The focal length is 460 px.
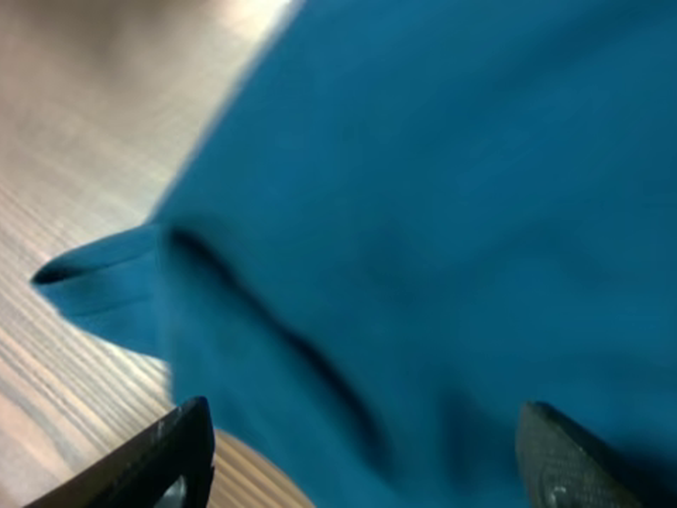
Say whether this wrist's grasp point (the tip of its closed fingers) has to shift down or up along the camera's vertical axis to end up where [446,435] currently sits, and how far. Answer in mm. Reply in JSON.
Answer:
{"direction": "down", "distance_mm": 39}

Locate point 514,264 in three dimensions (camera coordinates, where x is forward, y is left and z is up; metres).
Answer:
(0.161, -0.064, -0.004)

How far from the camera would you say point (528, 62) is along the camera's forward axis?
0.480 feet

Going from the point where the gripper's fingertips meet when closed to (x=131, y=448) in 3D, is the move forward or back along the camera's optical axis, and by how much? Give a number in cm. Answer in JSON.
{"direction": "back", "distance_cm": 2.3}

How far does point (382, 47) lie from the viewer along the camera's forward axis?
16.3 cm

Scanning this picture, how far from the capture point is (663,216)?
140mm

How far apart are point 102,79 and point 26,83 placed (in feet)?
0.15

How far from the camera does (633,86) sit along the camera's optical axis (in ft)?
0.45

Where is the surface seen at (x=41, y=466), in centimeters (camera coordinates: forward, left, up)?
(28.6, 17.6, -12.7)

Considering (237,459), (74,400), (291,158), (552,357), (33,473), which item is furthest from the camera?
(33,473)

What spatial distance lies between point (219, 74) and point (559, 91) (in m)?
0.13

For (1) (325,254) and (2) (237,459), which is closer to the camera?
(1) (325,254)

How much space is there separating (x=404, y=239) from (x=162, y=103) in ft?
0.40

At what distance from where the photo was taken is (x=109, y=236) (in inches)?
9.01

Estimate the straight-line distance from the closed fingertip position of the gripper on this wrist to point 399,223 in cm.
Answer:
9.3

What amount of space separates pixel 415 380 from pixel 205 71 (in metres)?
0.15

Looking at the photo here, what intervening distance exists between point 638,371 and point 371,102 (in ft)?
0.45

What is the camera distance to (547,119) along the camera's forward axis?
0.15 m

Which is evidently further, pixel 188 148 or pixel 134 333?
pixel 134 333

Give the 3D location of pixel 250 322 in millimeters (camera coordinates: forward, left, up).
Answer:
(205, 38, -30)

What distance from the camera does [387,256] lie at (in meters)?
0.18

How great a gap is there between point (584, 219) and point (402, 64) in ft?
0.27

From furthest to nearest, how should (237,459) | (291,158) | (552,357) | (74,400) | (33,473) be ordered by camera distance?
(33,473), (74,400), (237,459), (291,158), (552,357)

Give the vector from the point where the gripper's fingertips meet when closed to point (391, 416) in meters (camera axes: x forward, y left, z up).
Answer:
(0.097, -0.015, -0.034)

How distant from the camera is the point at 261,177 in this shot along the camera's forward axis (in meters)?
0.19

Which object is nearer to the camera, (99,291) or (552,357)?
(552,357)

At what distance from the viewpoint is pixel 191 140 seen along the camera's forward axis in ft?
0.66
